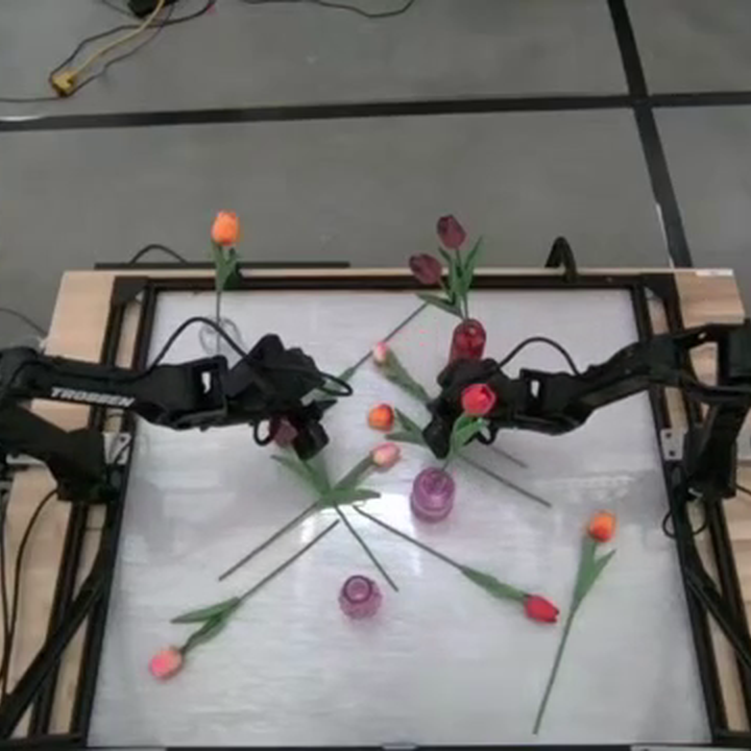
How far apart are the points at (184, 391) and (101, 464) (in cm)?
21.8
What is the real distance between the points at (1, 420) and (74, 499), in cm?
22.8
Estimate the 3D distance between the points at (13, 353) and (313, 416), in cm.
38.1
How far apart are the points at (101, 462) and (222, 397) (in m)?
0.239
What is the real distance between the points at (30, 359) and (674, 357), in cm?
69.1
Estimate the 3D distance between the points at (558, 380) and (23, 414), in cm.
67.0
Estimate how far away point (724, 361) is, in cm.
70.3
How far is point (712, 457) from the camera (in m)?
0.882
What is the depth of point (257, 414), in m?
0.878
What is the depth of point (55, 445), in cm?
84.8
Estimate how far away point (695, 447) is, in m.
0.905
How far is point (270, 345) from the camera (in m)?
0.949
